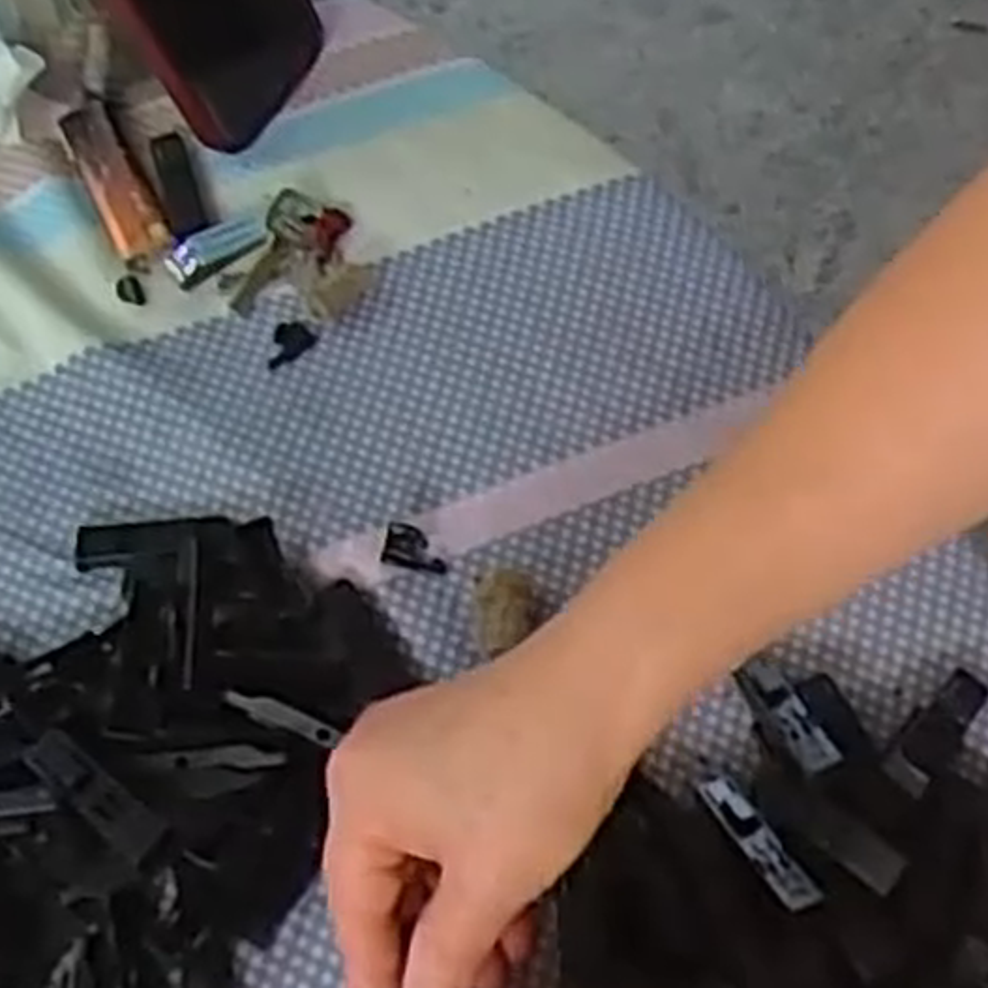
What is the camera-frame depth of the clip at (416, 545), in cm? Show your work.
Edges: (380, 549), (448, 565)
Physical size parallel to the image plane ≈ 2.3 cm
Apparent size = sqrt((448 - 380)^2 + (565 - 549)^2) = 70 px
Focal length ≈ 1450 px
Depth = focal length * physical size / apparent size = 1450 * 2.3 / 70 = 47.6 cm
